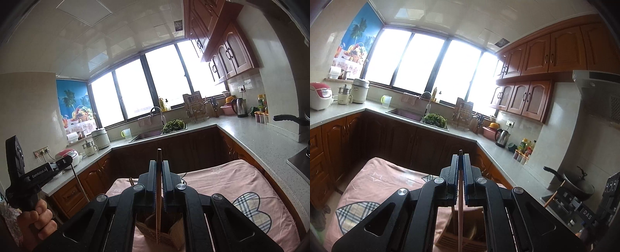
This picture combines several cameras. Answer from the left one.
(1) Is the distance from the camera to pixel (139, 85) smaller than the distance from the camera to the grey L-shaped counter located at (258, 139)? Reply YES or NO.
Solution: NO
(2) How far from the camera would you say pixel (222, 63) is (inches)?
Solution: approximately 41.2 inches
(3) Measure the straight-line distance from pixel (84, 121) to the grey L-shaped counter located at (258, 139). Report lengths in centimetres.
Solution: approximately 255.8 centimetres
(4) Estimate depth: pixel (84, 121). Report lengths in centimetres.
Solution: approximately 203.5 centimetres
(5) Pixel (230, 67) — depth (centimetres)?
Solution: approximately 91.8 centimetres
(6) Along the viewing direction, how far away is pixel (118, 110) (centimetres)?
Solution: approximately 230.2 centimetres
